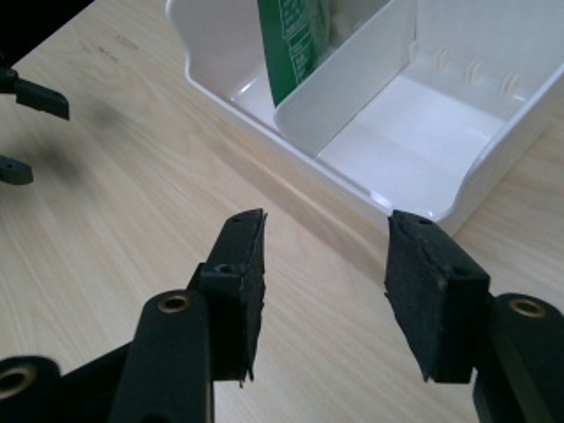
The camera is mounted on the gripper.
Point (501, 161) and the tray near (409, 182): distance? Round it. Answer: around 7 centimeters
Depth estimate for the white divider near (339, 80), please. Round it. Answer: around 25 centimeters
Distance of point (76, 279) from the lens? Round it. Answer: around 29 centimeters
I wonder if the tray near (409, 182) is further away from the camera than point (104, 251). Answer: nope
